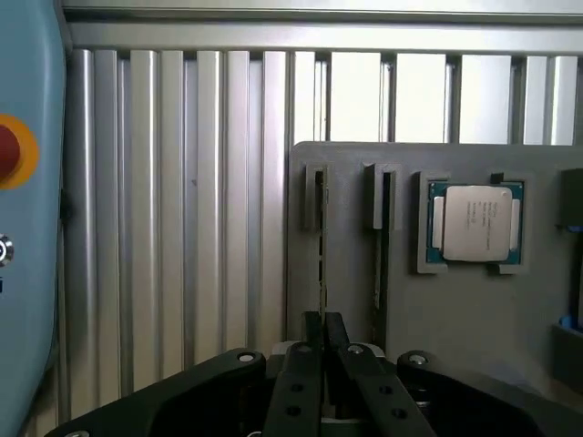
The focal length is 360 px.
Find which of point (x=257, y=175) and point (x=522, y=407) lies farther from the camera. Answer in a sentence.
Point (x=257, y=175) is further.
distance from camera to point (x=311, y=54)? Answer in a sentence.
It's about 21.6 centimetres away.
How far is point (x=363, y=310) from me, looking through this camera? Tell me briefly.
Close to 21.5 centimetres.
Point (x=363, y=310) to point (x=350, y=147), how far? Answer in a sentence.
That's roughly 9.7 centimetres.
Report the point-to-point distance between point (x=311, y=54) and point (x=383, y=310). Tell me briefly.
Roughly 15.6 centimetres in a straight line.
Judge whether point (x=383, y=310) lies more than 40 centimetres away from the camera. Answer yes or no.
No.
What's the depth of point (x=350, y=147) in this frame? Tell me briefly.
Looks like 21.1 centimetres.
